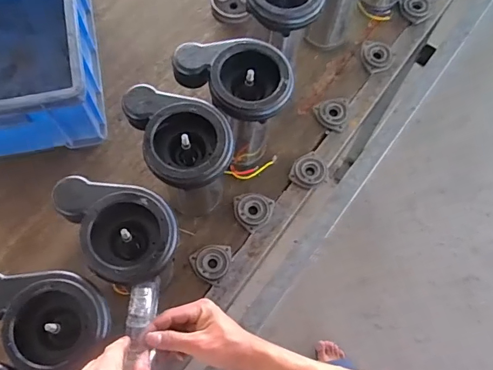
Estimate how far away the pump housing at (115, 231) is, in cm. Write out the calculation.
Edge pixels: (57, 212), (172, 212)
True span ≈ 15.2 cm
Apparent span = 172 - 57 = 115 px
Focal length ≈ 420 px
Depth = focal length × true span / apparent span = 420 × 15.2 / 115 = 55.5 cm
